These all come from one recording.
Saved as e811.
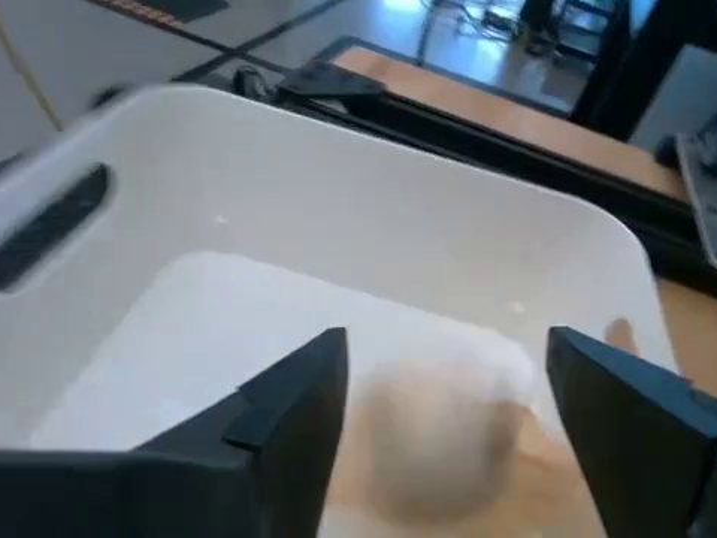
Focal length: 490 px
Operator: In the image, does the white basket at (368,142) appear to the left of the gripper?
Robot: Yes.
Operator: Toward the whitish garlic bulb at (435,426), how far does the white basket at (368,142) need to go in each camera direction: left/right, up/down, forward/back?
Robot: Right: 2.7 cm, down: 11.2 cm, back: 0.7 cm.
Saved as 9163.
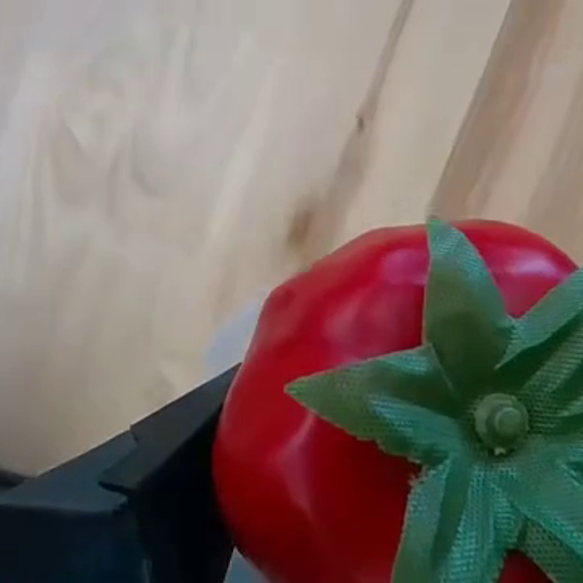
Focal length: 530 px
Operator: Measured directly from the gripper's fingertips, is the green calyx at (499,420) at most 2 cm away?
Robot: No.
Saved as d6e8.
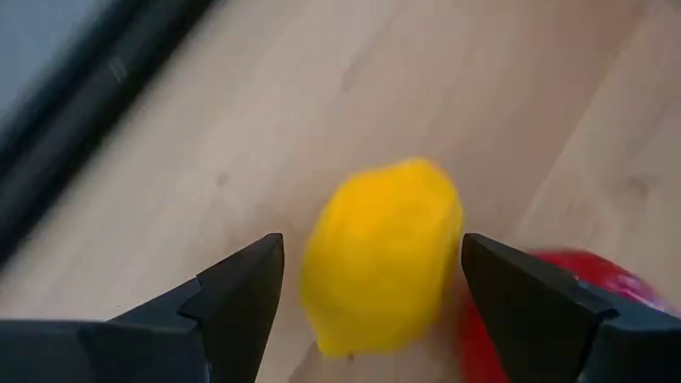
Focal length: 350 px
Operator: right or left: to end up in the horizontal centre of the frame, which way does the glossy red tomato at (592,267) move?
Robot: Left.
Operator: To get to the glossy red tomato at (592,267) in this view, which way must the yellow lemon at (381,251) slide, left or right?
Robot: Right.
